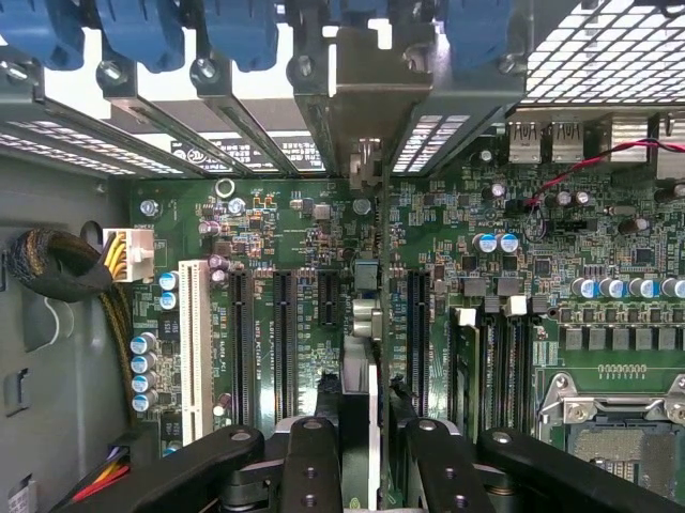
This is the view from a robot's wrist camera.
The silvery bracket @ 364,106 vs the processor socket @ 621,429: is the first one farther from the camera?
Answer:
No
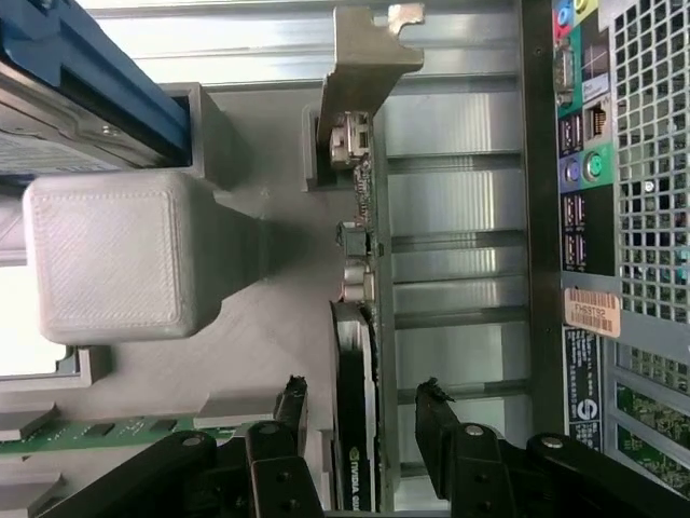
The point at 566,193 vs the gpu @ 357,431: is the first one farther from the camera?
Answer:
Yes
